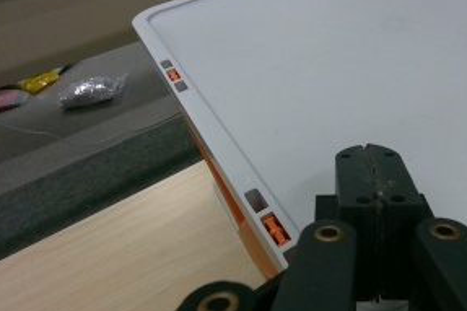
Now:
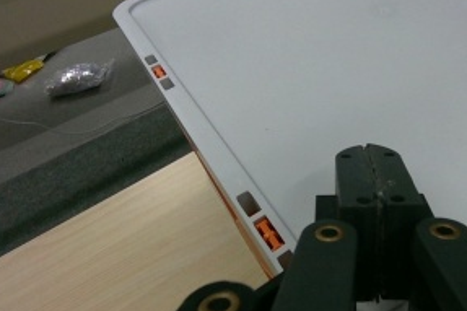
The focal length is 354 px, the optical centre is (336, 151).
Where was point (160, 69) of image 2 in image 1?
[174, 72]
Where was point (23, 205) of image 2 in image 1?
[28, 214]
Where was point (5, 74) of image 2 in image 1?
[21, 85]
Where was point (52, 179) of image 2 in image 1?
[58, 189]
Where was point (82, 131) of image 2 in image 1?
[91, 142]
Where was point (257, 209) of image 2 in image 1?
[265, 206]
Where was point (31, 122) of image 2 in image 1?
[42, 132]
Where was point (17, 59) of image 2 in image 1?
[33, 71]
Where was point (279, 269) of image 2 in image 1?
[283, 264]
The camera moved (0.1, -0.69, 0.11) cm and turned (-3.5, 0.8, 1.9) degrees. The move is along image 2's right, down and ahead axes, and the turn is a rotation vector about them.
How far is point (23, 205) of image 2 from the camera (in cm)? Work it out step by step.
In image 1: (28, 214)
Lens distortion: small
Corrected for the turn = (28, 214) rotated by (3.5, -0.8, -1.9) degrees = (24, 203)
Shift in y = 203 − 205 = -2 px, too small to triangulate
Depth by eye ≈ 116.1 cm
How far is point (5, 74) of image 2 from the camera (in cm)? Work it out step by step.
In image 1: (21, 85)
Lens distortion: small
Corrected for the turn = (21, 85) rotated by (3.5, -0.8, -1.9) degrees = (6, 72)
Shift in y = 72 − 74 = -2 px, too small to triangulate
Depth by eye ≈ 169.3 cm
